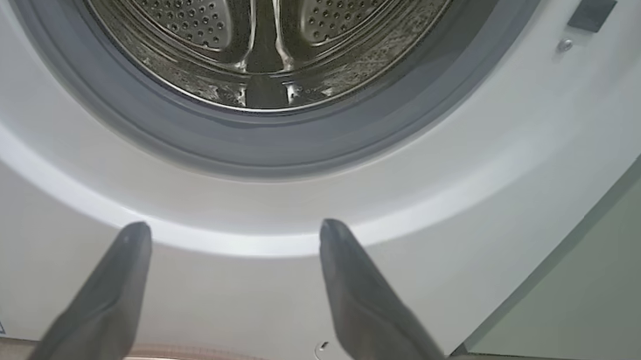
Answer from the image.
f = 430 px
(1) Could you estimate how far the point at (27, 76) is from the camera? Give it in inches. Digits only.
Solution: 11.2
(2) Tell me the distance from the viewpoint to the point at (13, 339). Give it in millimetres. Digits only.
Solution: 485
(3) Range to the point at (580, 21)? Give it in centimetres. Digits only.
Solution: 31.5
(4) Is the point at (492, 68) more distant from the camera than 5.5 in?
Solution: Yes.
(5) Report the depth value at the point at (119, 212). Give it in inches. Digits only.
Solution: 14.3
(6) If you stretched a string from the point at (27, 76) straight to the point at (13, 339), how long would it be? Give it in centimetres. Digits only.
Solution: 39.6
